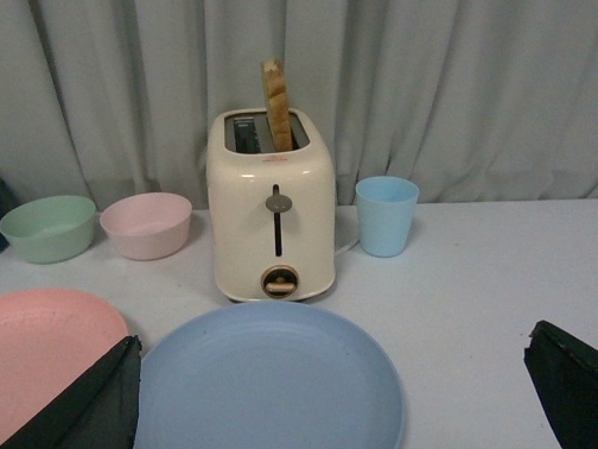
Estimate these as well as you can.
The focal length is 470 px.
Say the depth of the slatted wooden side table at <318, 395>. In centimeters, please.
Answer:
Not in the image.
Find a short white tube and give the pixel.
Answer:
Short white tube not visible.
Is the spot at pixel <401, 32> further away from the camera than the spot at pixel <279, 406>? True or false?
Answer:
True.
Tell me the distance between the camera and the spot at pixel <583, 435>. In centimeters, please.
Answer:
8.4 cm.
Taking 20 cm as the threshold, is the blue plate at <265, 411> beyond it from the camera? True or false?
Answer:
True.
